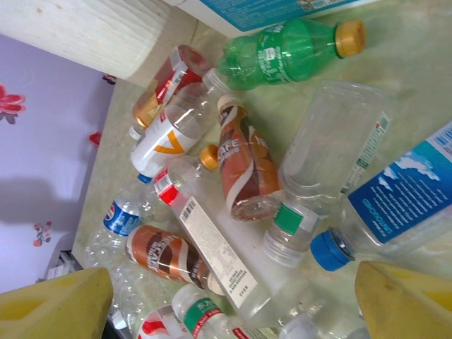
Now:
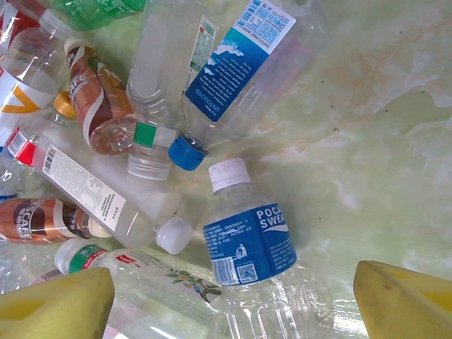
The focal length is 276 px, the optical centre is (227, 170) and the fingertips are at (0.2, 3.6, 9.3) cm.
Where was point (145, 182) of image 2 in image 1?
[277, 267]
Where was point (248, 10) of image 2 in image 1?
out of view
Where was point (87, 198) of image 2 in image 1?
[217, 262]
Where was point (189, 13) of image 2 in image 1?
[367, 108]
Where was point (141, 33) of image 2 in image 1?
[307, 119]
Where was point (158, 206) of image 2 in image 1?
[286, 297]
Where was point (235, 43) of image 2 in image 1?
[429, 162]
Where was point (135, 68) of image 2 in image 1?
[294, 154]
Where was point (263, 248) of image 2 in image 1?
out of view
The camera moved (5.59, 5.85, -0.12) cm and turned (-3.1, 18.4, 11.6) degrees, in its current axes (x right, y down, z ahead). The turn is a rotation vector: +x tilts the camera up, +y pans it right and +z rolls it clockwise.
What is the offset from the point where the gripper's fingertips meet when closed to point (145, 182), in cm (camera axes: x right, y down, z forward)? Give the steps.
Match in image 1: (277, 267)
Lens distortion: small
With the camera's turn undone = (277, 267) rotated by (3.1, -18.4, -11.6) degrees = (205, 246)
Disparity in y = 246 - 182 = 64 px
Pixels from centre = 246 - 170 = 76 px
Depth = (focal length × move down - pixels from centre × move ahead) / disparity = (276 × 5.85 - 76 × (-0.12)) / 64 = (1614.6 - (-9.12)) / 64 = 1623.72 / 64 = 25.4 cm
Right of the camera = (x - centre x) × depth / focal length = (145 - 227) × 25.4 / 276 = -7.5 cm
Down from the camera = (y - centre y) × depth / focal length = (182 - 170) × 25.4 / 276 = 1.1 cm
From the fingertips = (right, down, depth) - fingertips = (-7.5, 1.1, 25.4) - (0.2, 3.6, 9.3) = (-7.7, -2.5, 16.1) cm
Would closing now pinch that exact spot? no
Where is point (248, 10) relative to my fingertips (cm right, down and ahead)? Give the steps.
Match in image 1: out of view, so can't triangulate
Depth by eye ≈ 19.7 cm
Right of the camera = (x - centre x) × depth / focal length = (248 - 227) × 19.7 / 276 = 1.5 cm
Down from the camera = (y - centre y) × depth / focal length = (10 - 170) × 19.7 / 276 = -11.4 cm
From the fingertips = (right, down, depth) - fingertips = (1.5, -11.4, 19.7) - (0.2, 3.6, 9.3) = (1.3, -15.0, 10.4) cm
Would closing now pinch that exact spot? no
